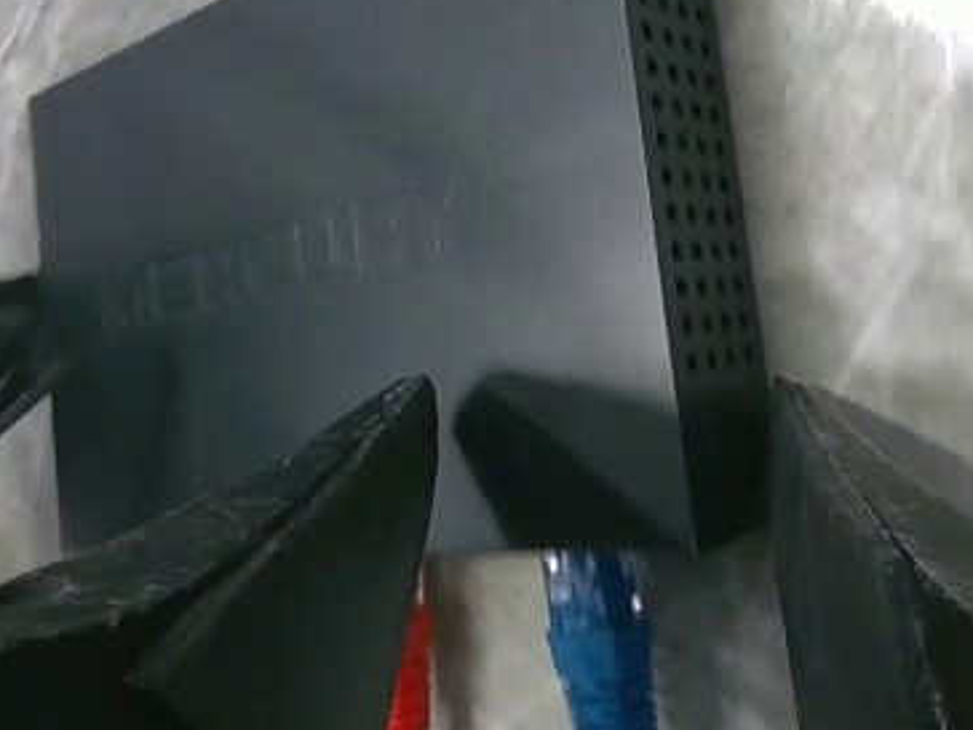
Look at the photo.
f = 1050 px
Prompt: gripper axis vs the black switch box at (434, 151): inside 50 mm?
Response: Yes

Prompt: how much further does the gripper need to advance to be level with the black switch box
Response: Close to 34 mm.

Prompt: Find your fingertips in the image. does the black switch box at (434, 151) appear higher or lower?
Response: The black switch box at (434, 151) is higher in the image.

